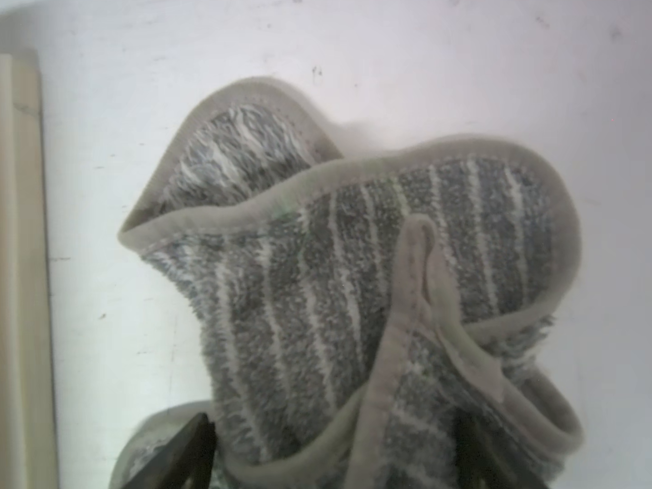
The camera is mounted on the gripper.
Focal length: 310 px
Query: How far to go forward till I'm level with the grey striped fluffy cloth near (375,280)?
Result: 1.5 centimeters.
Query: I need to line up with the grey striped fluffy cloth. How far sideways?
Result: Right: 1.5 centimeters.
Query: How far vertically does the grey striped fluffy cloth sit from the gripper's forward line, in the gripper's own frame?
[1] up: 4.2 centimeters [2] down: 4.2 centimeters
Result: [1]
